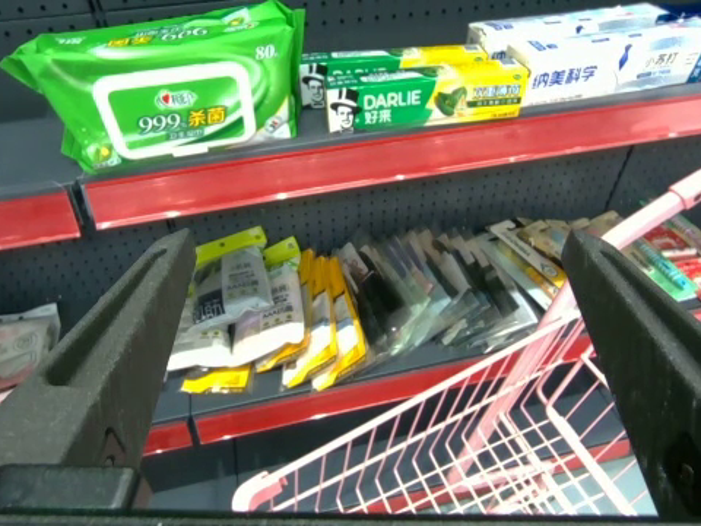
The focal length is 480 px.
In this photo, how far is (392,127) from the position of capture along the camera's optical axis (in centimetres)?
43.3

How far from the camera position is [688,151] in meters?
0.958

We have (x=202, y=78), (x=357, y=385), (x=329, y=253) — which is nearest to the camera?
(x=202, y=78)

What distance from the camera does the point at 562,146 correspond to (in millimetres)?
469

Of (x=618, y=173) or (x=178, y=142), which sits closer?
(x=178, y=142)

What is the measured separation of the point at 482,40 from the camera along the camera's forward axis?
1.559 ft

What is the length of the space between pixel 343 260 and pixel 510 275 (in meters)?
0.293

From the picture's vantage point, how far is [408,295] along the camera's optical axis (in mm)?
779

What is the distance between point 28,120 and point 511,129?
48.6 cm

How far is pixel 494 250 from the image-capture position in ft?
2.873

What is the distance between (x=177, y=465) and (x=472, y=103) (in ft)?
2.995

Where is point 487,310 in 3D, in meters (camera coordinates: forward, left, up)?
(0.770, -0.221, -0.076)

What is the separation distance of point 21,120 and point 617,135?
0.607 meters

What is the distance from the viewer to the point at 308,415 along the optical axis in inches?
28.00

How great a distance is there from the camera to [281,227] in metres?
0.841

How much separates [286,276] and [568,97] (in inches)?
18.90

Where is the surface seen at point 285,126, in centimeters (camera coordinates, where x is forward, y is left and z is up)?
(41.7, 5.5, 11.9)

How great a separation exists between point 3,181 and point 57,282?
486mm

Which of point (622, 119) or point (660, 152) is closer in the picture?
point (622, 119)

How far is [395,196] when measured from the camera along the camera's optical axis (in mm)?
857

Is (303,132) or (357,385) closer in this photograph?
(303,132)

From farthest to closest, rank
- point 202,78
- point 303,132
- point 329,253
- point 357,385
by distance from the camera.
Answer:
point 329,253 → point 357,385 → point 303,132 → point 202,78

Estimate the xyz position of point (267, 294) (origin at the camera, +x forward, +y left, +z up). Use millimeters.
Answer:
(733, 124, -49)
